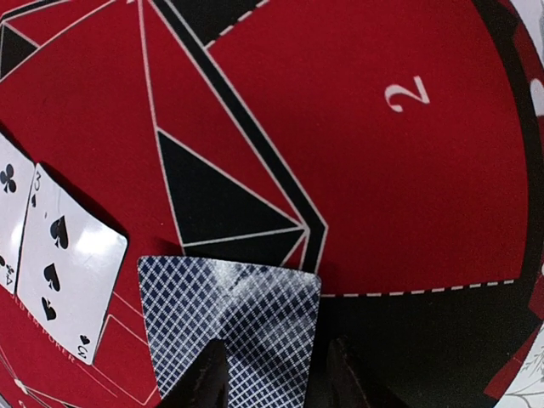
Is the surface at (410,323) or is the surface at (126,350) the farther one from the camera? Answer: the surface at (126,350)
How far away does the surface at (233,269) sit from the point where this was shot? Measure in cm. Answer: approx. 8.9 centimetres
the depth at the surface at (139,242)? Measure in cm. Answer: approx. 9.6 centimetres
